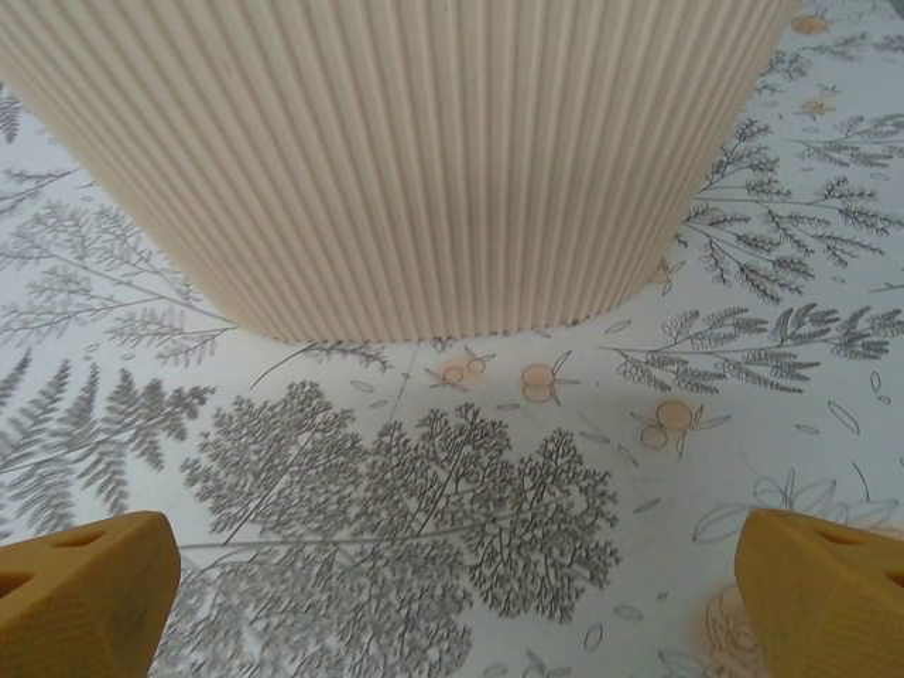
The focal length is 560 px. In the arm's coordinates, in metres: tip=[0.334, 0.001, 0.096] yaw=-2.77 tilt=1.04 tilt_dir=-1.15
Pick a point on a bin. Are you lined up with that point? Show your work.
Bin: at (410, 156)
Where the gripper would land if lowered vertically: (477, 607)
Offset right in the image ≈ -0.009 m
Offset up in the image ≈ 0.084 m
Image right, in the arm's axes = (cos(yaw), sin(yaw)) = (cos(-2.77), sin(-2.77)) = (-0.932, -0.363)
Image up, in the arm's axes = (-sin(yaw), cos(yaw)) = (0.363, -0.932)
Move = offset right × image right + offset up × image up = -0.009 × (-0.932, -0.363) + 0.084 × (0.363, -0.932) = (0.039, -0.075) m
New position = tip + move = (0.334, 0.001) + (0.039, -0.075) = (0.373, -0.074) m
Distance to move = √(0.039² + (-0.075)²) = 0.085 m
Lined up (within 0.02 m)? 0.085 ≥ 0.02, so no
